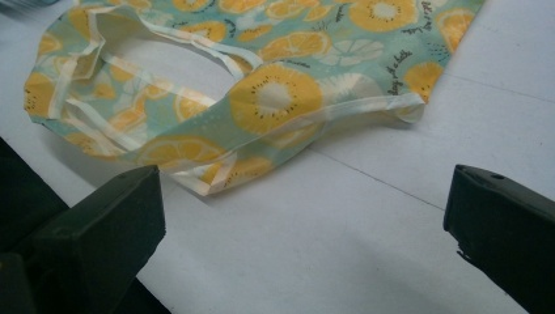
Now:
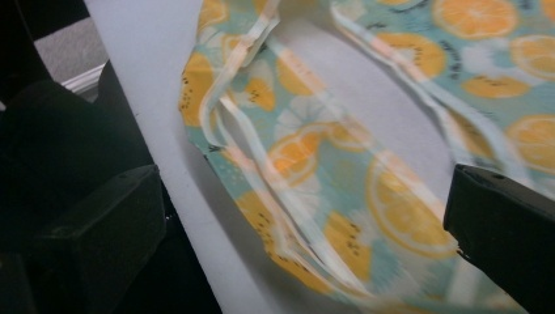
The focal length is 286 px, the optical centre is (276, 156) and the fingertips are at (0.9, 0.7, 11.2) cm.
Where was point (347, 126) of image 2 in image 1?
[154, 83]
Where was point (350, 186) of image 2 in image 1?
[166, 118]
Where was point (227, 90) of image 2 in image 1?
[71, 94]
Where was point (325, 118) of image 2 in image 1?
[142, 85]
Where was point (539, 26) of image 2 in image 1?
out of view
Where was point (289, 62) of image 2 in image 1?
[117, 63]
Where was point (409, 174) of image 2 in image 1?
[197, 95]
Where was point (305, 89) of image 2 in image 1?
[129, 75]
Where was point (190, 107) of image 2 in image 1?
[37, 108]
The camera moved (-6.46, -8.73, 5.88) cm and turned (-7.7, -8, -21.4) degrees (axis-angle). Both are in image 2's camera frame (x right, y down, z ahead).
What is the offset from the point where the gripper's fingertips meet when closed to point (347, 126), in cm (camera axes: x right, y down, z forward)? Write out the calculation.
Same point in image 1: (154, 83)
Lens distortion: small
Without the rotation = (154, 83) rotated by (7.7, 8, 21.4) degrees = (235, 12)
Shift in y = 12 - 126 = -114 px
Pixels from centre = 12 - 156 = -144 px
Depth = (focal length · move down - pixels from centre · move ahead) / shift = (286 · (-8.73) - (-144) · 5.88) / (-114) = (-2496.78 - (-846.72)) / (-114) = -1650.06 / (-114) = 14.5 cm
Right of the camera = (x - centre x) · depth / focal length = (347 - 276) · 14.5 / 286 = 3.6 cm
Down from the camera = (y - centre y) · depth / focal length = (126 - 156) · 14.5 / 286 = -1.5 cm
From the fingertips = (right, down, depth) - fingertips = (3.6, -1.5, 14.5) - (0.9, 0.7, 11.2) = (2.7, -2.2, 3.3) cm
Between the fingers? no
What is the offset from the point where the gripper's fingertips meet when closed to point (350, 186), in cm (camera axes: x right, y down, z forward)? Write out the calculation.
Same point in image 1: (166, 118)
Lens distortion: small
Without the rotation = (166, 118) rotated by (7.7, 8, 21.4) degrees = (234, 50)
Shift in y = 50 - 186 = -136 px
Pixels from centre = 50 - 156 = -106 px
Depth = (focal length · move down - pixels from centre · move ahead) / shift = (286 · (-8.73) - (-106) · 5.88) / (-136) = (-2496.78 - (-623.28)) / (-136) = -1873.5 / (-136) = 13.8 cm
Right of the camera = (x - centre x) · depth / focal length = (350 - 276) · 13.8 / 286 = 3.6 cm
Down from the camera = (y - centre y) · depth / focal length = (186 - 156) · 13.8 / 286 = 1.4 cm
From the fingertips = (right, down, depth) - fingertips = (3.6, 1.4, 13.8) - (0.9, 0.7, 11.2) = (2.7, 0.7, 2.6) cm
Between the fingers? no
